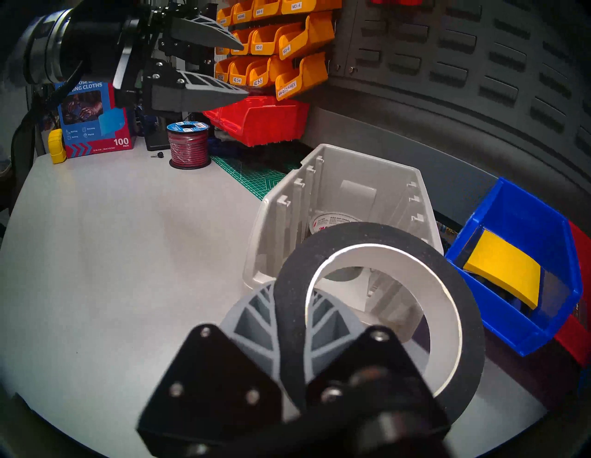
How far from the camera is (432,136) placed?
0.323 metres

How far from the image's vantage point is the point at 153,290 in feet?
0.797

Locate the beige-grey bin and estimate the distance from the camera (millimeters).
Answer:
(278,230), 214 millimeters

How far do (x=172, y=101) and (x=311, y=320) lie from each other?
0.608ft

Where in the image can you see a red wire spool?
[189,146]

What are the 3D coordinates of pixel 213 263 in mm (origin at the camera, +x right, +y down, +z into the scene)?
(-102, 47, 288)

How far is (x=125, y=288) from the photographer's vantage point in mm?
238

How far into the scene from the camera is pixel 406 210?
25.2cm

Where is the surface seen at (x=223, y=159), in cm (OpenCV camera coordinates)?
(-17.3, -17.3, 56.1)

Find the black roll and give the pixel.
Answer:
(351, 236)

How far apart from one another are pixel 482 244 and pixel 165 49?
741 millimetres

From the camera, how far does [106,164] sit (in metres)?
0.478

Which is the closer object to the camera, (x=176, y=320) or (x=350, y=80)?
(x=176, y=320)

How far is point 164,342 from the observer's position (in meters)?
0.199

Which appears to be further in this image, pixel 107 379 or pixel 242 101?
pixel 242 101

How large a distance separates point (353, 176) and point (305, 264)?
0.867 feet

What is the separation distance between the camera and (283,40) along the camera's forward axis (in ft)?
1.296

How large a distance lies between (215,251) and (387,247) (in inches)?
9.53

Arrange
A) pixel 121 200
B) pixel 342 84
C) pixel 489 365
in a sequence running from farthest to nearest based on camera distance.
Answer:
pixel 342 84, pixel 121 200, pixel 489 365

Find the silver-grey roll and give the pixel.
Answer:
[333,219]

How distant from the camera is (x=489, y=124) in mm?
252
